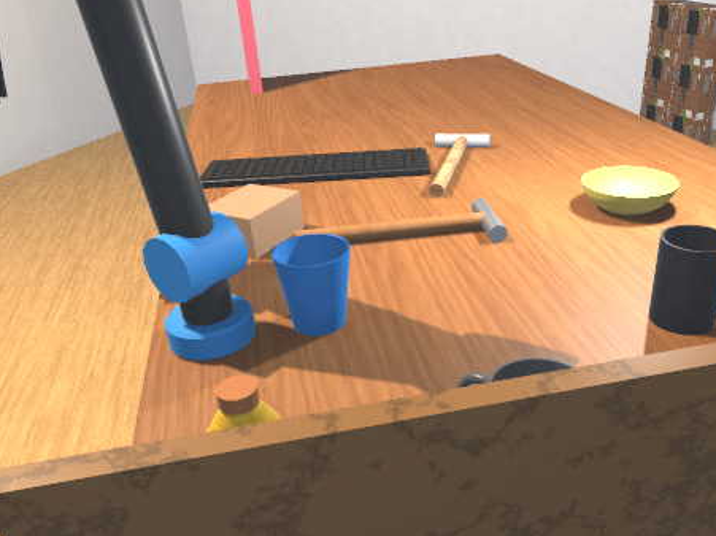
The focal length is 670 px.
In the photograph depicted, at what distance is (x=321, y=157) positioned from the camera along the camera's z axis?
4.376 ft

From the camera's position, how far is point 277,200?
3.307 feet

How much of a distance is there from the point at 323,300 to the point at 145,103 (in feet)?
0.891

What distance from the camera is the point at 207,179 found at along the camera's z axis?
1272 mm

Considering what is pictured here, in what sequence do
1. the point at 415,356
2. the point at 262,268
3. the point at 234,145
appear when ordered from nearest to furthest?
1. the point at 415,356
2. the point at 262,268
3. the point at 234,145

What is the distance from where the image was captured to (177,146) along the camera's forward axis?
0.687 meters

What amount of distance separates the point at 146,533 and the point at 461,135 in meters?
1.125

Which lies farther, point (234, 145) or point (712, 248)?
point (234, 145)

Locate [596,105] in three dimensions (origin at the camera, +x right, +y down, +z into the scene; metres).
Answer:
(0.569, -0.388, 1.606)

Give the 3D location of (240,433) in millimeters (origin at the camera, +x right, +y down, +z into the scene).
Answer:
(-66, 93, 379)

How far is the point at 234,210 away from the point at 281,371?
34.3 cm

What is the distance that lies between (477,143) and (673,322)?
719 millimetres

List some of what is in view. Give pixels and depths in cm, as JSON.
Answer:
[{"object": "bowl", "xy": [629, 186], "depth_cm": 108.3}, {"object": "hammer", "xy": [423, 227], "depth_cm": 99.5}, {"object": "mug", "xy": [689, 278], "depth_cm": 69.4}, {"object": "box", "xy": [262, 216], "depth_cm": 97.3}]

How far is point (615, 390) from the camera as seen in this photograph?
397mm

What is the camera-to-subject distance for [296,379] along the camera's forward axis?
0.706 metres

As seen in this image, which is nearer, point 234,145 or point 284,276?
point 284,276

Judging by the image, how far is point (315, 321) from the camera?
767 millimetres

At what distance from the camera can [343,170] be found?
1264mm
